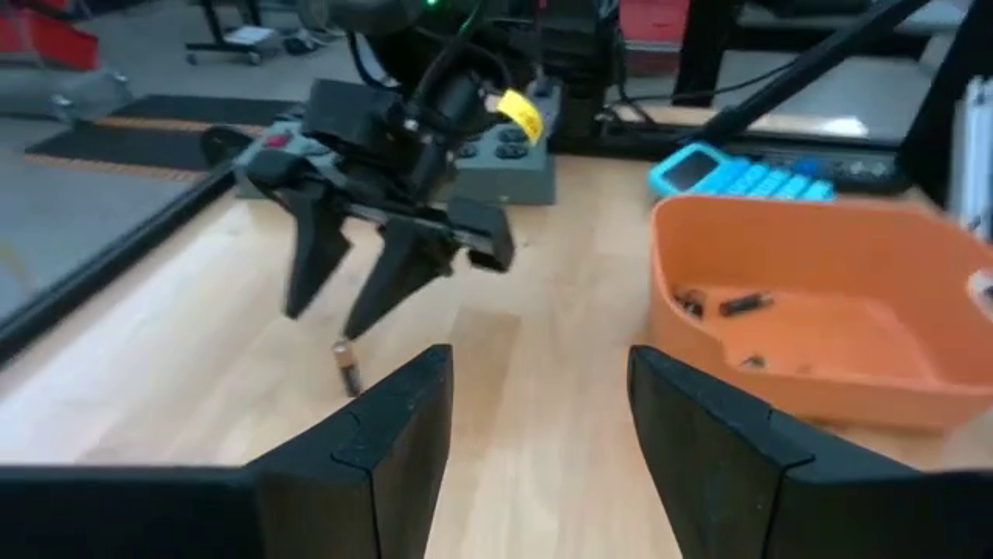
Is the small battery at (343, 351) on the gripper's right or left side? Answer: Left
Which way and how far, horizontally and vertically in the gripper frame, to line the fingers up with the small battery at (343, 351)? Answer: 10.5 cm to the left and 8.6 cm down
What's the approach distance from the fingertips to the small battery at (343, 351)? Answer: 17.4 cm
